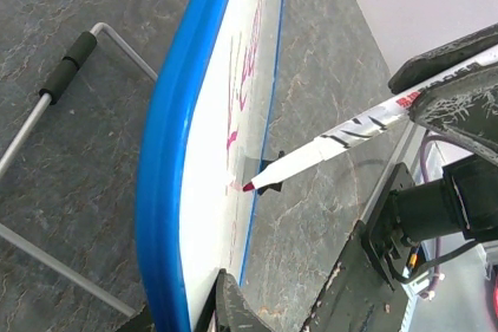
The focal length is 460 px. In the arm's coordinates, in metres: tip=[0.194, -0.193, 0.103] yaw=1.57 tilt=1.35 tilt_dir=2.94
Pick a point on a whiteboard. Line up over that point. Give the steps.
Whiteboard: at (189, 148)
Going straight down, the gripper lands at: (56, 328)
Offset right in the picture ≈ -0.059 m (as if seen from straight overhead; perspective puts the point's pixel right of the landing spot)
Offset up in the picture ≈ -0.005 m (as if seen from straight overhead; perspective puts the point's pixel above the landing spot)
Picture right, in the arm's axes = (cos(yaw), sin(yaw)) = (cos(1.57), sin(1.57)) = (0.001, 1.000)
Picture up, in the arm's axes = (-sin(yaw), cos(yaw)) = (-1.000, 0.001)
Move = offset right × picture right + offset up × picture up = -0.059 × (0.001, 1.000) + (-0.005) × (-1.000, 0.001) = (0.005, -0.059) m
Target = tip + move = (0.194, -0.193) + (0.005, -0.059) = (0.199, -0.252) m
Distance to move = √(0.005² + (-0.059)²) = 0.059 m
Lined up already (within 0.02 m)? 0.059 ≥ 0.02, so no
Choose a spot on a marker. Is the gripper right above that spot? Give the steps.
Marker: at (367, 124)
Going straight down, the gripper lands at: (56, 328)
Offset right in the picture ≈ 0.051 m
Offset up in the picture ≈ 0.065 m
Picture right, in the arm's axes = (cos(yaw), sin(yaw)) = (cos(1.57), sin(1.57)) = (0.001, 1.000)
Picture up, in the arm's axes = (-sin(yaw), cos(yaw)) = (-1.000, 0.001)
Move = offset right × picture right + offset up × picture up = 0.051 × (0.001, 1.000) + 0.065 × (-1.000, 0.001) = (-0.065, 0.051) m
Target = tip + move = (0.194, -0.193) + (-0.065, 0.051) = (0.129, -0.142) m
Distance to move = √((-0.065)² + 0.051²) = 0.083 m
Lined up (within 0.02 m)? 0.083 ≥ 0.02, so no
